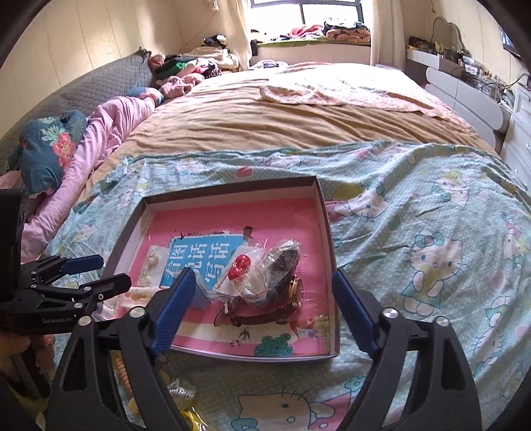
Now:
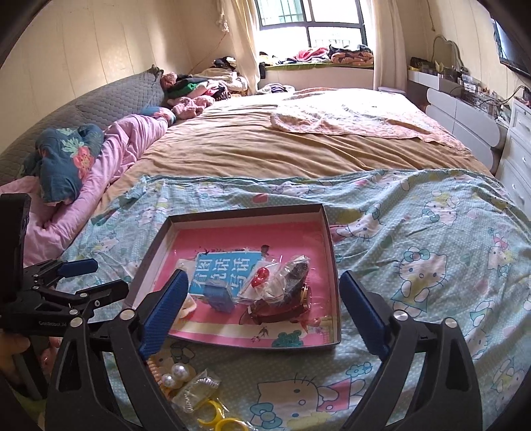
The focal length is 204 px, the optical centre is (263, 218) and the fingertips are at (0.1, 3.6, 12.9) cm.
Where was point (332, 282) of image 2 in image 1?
[329, 272]
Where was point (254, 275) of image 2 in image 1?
[232, 264]
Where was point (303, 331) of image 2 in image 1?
[293, 334]
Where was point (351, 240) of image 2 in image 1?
[352, 219]
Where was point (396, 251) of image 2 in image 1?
[405, 234]
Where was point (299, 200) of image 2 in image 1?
[289, 172]
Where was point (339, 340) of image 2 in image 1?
[338, 347]
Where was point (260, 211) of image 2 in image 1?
[243, 185]
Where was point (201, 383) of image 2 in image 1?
[173, 394]
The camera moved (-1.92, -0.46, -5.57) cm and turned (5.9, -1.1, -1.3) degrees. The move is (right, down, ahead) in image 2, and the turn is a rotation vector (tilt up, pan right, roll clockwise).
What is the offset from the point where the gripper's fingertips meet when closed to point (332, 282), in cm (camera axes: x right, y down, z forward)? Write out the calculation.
In image 1: (329, 272)
Lens distortion: too large to triangulate
Depth by eye: about 24.6 cm
Right of the camera: about 8.9 cm
Down from the camera: about 8.4 cm
From the fingertips = (right, down, depth) - fingertips = (8.9, 8.4, 24.6) - (0.1, 3.6, 12.9) = (8.8, 4.8, 11.7) cm
Between the fingers? no
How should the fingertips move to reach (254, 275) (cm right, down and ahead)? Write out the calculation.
In image 1: (232, 264)
Lens distortion: small
With the camera's turn undone = (232, 264) rotated by (-5.9, 1.1, 1.3) degrees = (234, 286)
Parallax in x = 234 - 254 = -20 px
Pixels from centre = 234 - 263 = -29 px
Depth = (focal length * move right - pixels from centre * move ahead) / parallax = (204 * (-1.92) - (-29) * (-5.57)) / (-20) = (-391.68 - 161.53) / (-20) = -553.21 / (-20) = 27.7 cm
Right of the camera: about -1.3 cm
Down from the camera: about 7.9 cm
From the fingertips = (right, down, depth) - fingertips = (-1.3, 7.9, 27.7) - (0.1, 3.6, 12.9) = (-1.4, 4.3, 14.8) cm
Between the fingers? no
